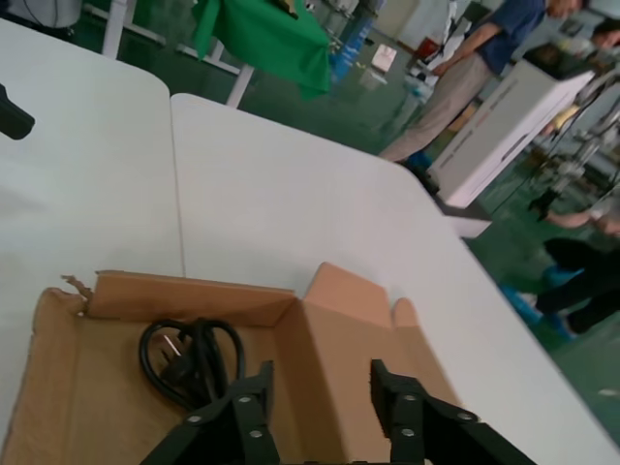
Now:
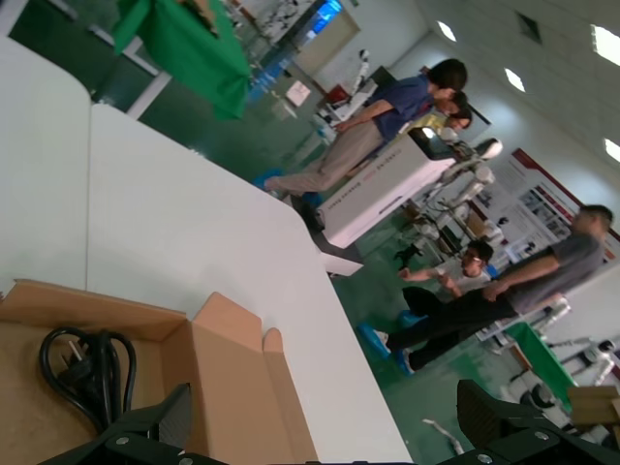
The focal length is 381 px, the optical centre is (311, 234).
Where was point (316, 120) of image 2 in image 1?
[409, 81]
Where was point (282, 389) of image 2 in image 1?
[425, 370]
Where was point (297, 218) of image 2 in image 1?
[410, 177]
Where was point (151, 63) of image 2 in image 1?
[233, 62]
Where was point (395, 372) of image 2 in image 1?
[553, 338]
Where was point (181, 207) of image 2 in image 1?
[276, 181]
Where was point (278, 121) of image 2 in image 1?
[369, 92]
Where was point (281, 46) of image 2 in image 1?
[357, 15]
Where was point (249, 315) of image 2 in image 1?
[370, 285]
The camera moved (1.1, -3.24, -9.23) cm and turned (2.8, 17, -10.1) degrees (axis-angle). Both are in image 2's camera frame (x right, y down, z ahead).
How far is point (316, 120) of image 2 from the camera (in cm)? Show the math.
Same point in image 1: (409, 81)
Lens distortion: small
Without the rotation = (409, 81) rotated by (-2.8, -17, 10.1) degrees = (316, 116)
Disparity in y = 116 - 120 = -4 px, too small to triangulate
Depth ≈ 487.3 cm
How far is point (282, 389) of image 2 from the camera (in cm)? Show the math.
Same point in image 1: (425, 370)
Lens distortion: small
Without the rotation = (425, 370) rotated by (-2.8, -17, 10.1) degrees = (284, 394)
Disparity in y = 394 - 389 = 5 px, too small to triangulate
Depth ≈ 53.6 cm
